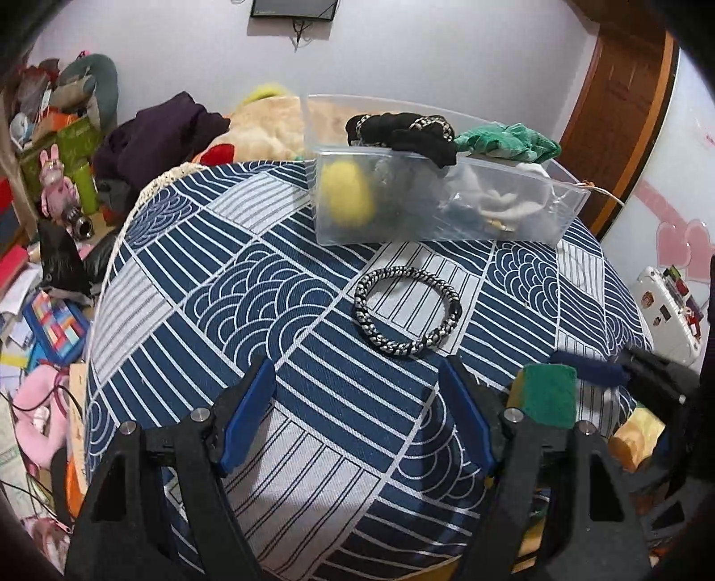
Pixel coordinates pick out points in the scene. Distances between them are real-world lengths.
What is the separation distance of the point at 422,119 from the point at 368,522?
0.703 ft

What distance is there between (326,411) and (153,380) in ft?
0.312

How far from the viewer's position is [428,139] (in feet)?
0.452

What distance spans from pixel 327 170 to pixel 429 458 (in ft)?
0.519

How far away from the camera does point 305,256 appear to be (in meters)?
0.179

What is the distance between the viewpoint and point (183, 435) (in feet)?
0.196

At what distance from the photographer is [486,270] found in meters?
0.197

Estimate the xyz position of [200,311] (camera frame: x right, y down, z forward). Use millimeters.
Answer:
(-92, 13, 142)

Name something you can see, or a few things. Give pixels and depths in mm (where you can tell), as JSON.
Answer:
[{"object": "beige plush", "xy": [268, 130], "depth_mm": 566}, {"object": "wooden door", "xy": [626, 112]}, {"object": "blue patterned tablecloth", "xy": [268, 322], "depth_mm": 146}, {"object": "yellow ball", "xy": [349, 197], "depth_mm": 160}, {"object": "clear plastic bin", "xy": [402, 215]}, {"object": "black-and-white braided ring", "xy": [408, 311]}]

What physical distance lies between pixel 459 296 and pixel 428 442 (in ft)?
0.319

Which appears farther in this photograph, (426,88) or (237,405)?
(426,88)

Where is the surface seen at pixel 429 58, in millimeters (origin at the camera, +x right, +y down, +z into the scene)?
(404, -1311, 1107)

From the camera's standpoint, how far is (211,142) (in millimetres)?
506

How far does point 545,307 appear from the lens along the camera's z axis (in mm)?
180

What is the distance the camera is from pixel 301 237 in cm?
19.0

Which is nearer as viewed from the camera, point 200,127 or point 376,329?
point 376,329

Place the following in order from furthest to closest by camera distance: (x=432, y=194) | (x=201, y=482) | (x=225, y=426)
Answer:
(x=432, y=194), (x=225, y=426), (x=201, y=482)

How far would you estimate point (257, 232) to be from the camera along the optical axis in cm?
18.7
